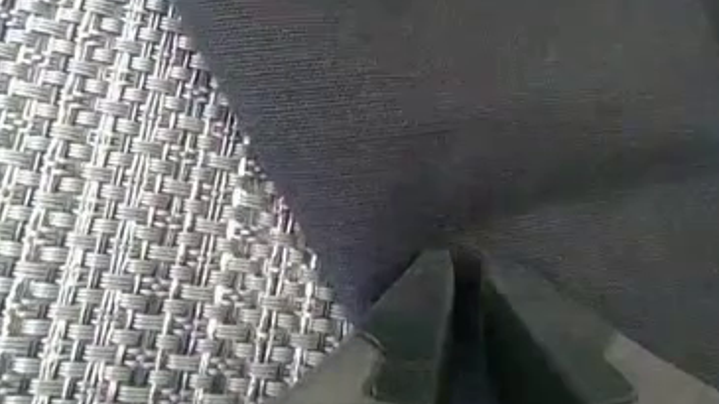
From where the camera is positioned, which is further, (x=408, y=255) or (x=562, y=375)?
(x=408, y=255)

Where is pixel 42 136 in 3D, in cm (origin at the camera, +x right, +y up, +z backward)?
(-4.8, 1.0, -10.0)

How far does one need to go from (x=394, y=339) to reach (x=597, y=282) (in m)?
0.06

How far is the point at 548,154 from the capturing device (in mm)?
116

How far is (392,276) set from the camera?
111 millimetres

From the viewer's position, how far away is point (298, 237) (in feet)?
0.36

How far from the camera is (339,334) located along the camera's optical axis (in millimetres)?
109

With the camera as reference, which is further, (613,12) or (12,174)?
(613,12)

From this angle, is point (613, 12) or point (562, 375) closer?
point (562, 375)

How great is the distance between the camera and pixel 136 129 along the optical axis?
0.339ft

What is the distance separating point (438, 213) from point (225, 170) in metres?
0.04

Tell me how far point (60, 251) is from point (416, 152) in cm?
5.8

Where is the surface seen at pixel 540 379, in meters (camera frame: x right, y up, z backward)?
(0.020, -0.020, -0.070)

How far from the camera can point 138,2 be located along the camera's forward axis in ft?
0.35

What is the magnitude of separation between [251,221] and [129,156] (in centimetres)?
2.2

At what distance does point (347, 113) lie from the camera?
11.1cm

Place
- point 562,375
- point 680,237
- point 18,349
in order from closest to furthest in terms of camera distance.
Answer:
point 562,375, point 18,349, point 680,237

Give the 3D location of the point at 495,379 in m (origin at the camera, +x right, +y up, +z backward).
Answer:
(0.019, -0.025, -0.090)

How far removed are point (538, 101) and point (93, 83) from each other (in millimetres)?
77

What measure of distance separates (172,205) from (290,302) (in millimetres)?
24

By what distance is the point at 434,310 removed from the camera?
81 mm

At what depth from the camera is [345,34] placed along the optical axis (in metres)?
0.11

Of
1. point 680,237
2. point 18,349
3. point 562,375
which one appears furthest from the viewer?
point 680,237
